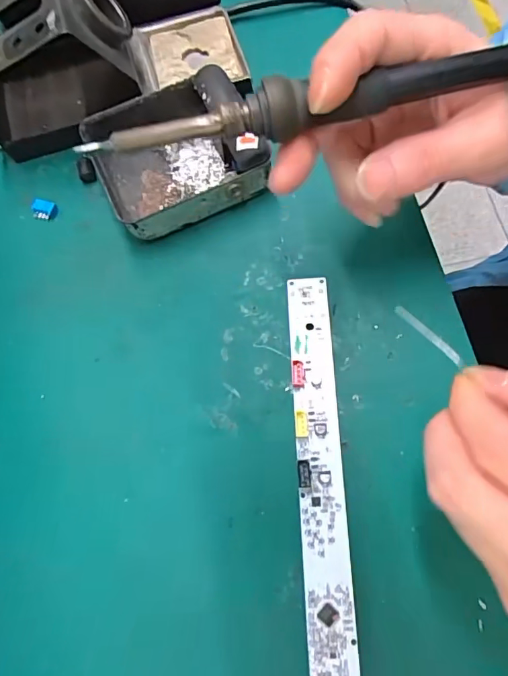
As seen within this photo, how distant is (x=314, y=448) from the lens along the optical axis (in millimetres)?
228

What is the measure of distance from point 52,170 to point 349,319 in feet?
0.69

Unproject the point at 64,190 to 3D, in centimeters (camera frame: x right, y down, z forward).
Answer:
(-11.7, -9.2, 29.8)

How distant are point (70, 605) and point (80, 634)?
0.01 metres

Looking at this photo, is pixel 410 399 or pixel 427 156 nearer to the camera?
pixel 427 156

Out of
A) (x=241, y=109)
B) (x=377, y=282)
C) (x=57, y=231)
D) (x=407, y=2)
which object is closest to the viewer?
(x=241, y=109)

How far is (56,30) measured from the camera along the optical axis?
24.2 centimetres

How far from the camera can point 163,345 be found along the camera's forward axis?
0.860 feet

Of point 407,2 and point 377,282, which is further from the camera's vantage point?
point 407,2

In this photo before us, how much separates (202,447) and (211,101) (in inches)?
7.65

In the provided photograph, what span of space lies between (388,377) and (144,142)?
162mm

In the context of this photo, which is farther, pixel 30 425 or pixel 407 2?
pixel 407 2

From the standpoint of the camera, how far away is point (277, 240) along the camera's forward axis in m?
0.28

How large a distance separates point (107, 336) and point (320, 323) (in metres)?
0.12

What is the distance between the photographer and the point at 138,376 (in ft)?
0.86

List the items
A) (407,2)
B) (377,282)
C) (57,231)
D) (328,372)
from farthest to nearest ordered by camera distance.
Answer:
(407,2)
(57,231)
(377,282)
(328,372)

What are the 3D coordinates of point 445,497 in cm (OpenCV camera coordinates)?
(6.6, 5.5, 15.9)

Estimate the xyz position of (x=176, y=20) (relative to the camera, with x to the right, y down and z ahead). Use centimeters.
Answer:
(-5.2, -21.5, 31.5)

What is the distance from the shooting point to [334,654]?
0.20 metres

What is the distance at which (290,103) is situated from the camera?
174 millimetres

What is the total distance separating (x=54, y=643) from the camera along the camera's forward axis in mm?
233

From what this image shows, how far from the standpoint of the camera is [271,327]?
10.21 inches

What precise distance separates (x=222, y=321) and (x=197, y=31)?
0.675 feet
